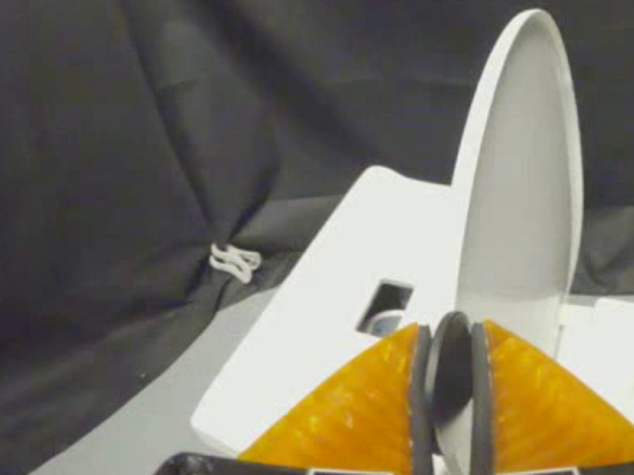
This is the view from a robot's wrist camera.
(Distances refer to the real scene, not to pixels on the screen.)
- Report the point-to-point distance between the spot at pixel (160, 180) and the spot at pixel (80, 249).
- 0.28 metres
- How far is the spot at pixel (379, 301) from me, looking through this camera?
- 0.44 metres
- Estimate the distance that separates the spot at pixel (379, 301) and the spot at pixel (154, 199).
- 0.90 metres
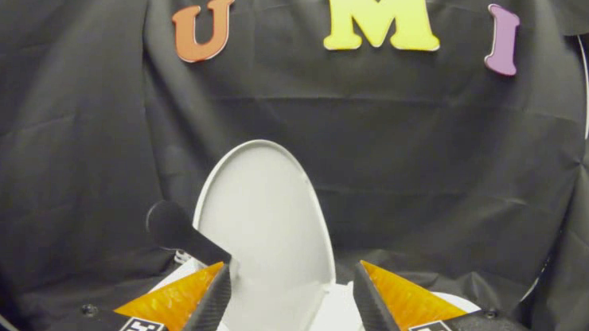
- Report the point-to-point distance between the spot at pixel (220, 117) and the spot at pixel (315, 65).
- 0.49 metres
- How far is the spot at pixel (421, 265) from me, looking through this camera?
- 1.00 metres
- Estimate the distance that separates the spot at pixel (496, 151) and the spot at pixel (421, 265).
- 0.67 metres
